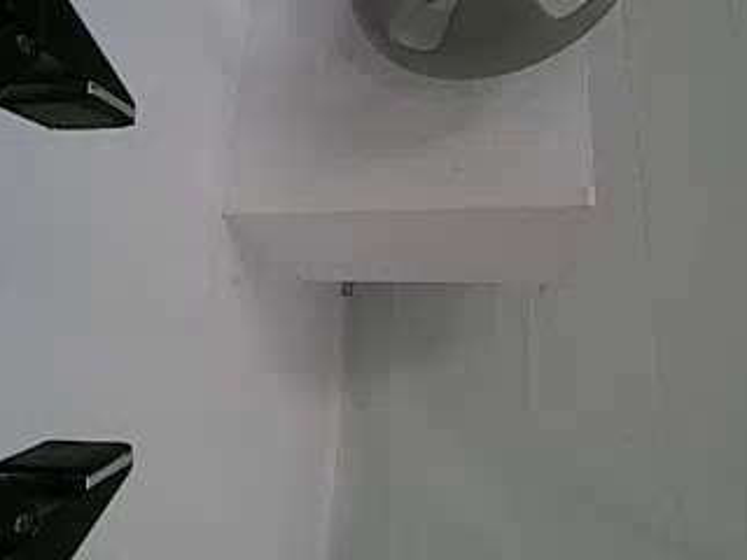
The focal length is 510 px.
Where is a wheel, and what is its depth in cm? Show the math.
Location: (472, 45)
Opposite edges: (367, 39), (580, 39)
Size in pixels = 580 - 367 = 213 px
Actual size ≈ 20.3 cm
Depth = focal length * actual size / size in pixels = 510 * 20.3 / 213 = 48.6 cm
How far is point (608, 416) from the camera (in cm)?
95.4
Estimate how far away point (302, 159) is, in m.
0.58
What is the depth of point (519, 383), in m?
1.00
